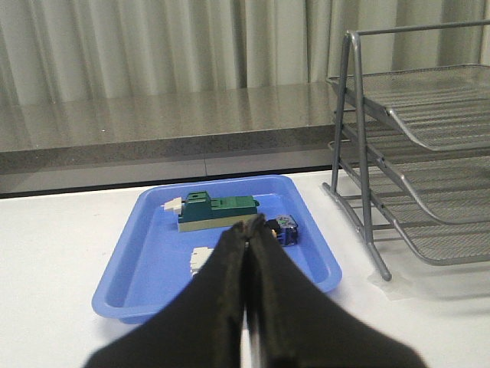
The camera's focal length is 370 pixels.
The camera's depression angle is 23°.
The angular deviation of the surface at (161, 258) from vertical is 88°.
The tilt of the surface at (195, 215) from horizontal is 87°.
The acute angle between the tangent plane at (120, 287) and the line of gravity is 28°.
